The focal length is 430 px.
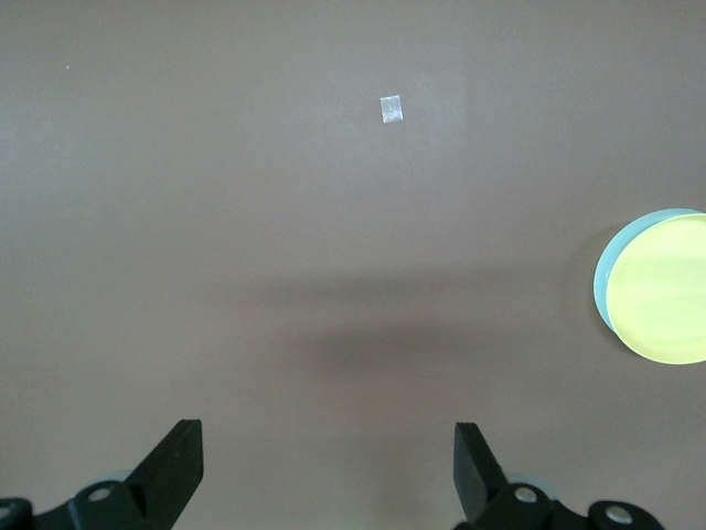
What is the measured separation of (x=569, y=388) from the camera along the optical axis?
0.583 meters

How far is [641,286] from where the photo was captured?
534 millimetres

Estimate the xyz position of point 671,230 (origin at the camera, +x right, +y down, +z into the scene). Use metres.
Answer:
(0.382, -0.048, 0.513)

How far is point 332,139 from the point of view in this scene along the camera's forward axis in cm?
53.2

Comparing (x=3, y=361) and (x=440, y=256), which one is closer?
(x=440, y=256)

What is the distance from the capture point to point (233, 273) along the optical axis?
584 mm

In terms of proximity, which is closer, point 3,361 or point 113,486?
point 113,486

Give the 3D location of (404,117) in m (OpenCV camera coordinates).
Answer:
(0.058, -0.185, 0.520)

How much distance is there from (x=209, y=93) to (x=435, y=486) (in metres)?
0.630

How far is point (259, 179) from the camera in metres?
0.551

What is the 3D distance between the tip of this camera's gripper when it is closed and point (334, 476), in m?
0.542

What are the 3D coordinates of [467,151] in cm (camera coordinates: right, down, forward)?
(13.6, -14.4, 52.3)

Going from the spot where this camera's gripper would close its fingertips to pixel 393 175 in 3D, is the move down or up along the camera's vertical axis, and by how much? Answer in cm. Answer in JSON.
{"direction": "up", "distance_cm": 18.1}

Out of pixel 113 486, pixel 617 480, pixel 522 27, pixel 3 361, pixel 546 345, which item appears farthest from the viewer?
pixel 3 361

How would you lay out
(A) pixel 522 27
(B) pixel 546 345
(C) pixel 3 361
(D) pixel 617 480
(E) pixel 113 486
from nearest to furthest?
(E) pixel 113 486 → (A) pixel 522 27 → (B) pixel 546 345 → (D) pixel 617 480 → (C) pixel 3 361

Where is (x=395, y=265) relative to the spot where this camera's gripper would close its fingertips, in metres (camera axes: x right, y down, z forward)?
(0.062, -0.068, 0.398)

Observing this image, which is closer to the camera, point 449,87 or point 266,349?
point 449,87

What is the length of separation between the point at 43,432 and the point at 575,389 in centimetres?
80.6

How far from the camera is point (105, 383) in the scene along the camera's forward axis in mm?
641

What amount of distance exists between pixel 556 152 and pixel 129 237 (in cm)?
56.7

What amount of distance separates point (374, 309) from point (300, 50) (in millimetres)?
338

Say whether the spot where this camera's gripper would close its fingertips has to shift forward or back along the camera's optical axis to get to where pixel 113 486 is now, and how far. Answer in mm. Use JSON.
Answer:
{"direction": "back", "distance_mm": 57}

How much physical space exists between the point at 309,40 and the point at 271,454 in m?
0.575

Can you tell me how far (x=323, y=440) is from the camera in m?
0.632

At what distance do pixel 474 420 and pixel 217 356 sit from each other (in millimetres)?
379

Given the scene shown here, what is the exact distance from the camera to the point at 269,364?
2.007 ft

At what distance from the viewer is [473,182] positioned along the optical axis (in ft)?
1.742
